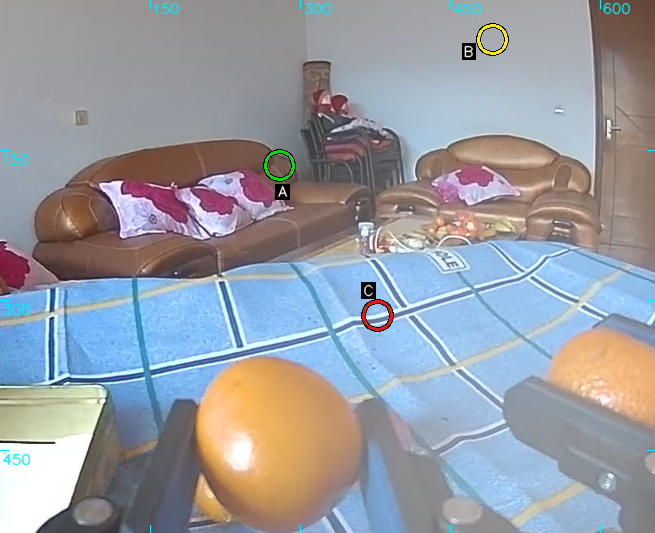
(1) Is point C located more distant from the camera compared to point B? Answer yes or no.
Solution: No
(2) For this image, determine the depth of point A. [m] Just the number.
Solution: 3.74
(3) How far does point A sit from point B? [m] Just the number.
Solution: 2.06
